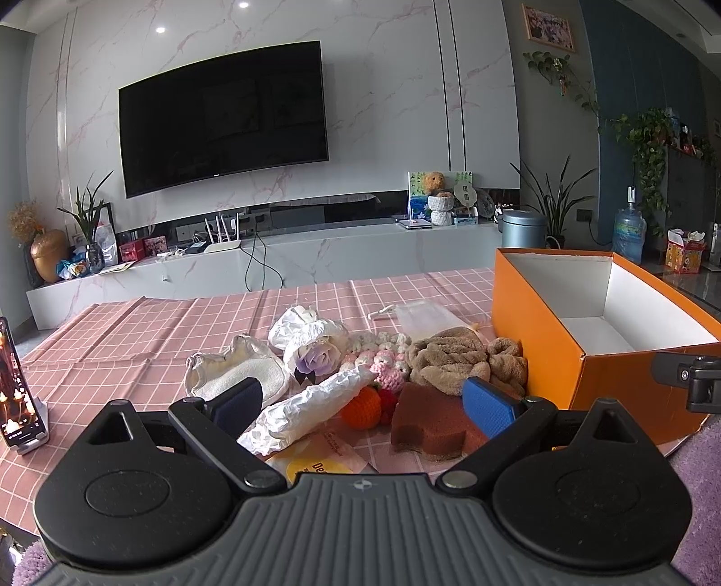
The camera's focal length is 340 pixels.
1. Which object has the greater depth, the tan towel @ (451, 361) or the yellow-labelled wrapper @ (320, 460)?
tan towel
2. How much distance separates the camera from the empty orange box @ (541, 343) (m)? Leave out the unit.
0.270
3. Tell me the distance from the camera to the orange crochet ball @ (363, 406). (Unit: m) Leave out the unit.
0.294
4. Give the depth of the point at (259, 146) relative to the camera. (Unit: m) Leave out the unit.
1.537
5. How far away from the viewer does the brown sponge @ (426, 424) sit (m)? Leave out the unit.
0.266
